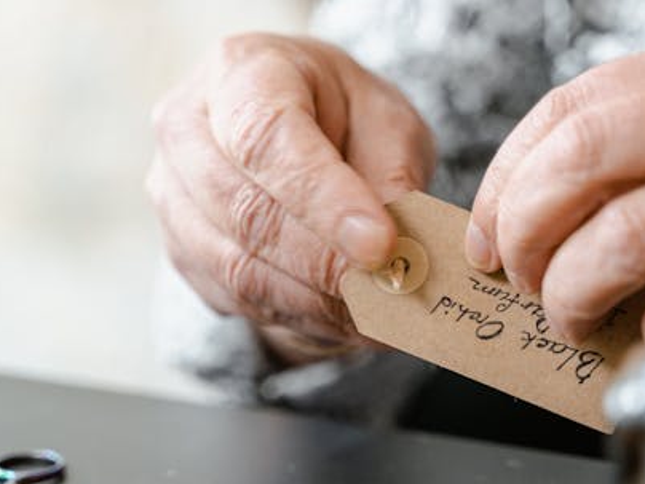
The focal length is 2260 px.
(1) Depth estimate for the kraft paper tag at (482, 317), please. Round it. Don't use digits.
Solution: twenty-seven inches
